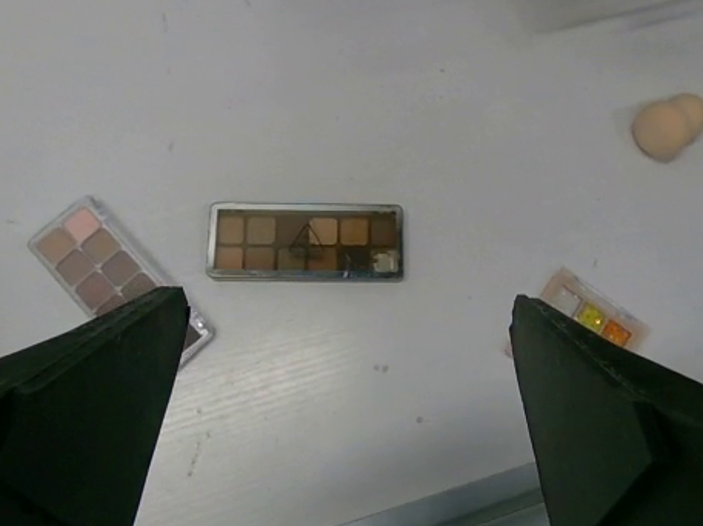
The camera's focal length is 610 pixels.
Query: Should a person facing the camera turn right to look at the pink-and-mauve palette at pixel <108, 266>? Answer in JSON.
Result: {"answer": "yes"}
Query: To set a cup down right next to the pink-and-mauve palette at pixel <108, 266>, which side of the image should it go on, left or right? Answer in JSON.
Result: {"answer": "left"}
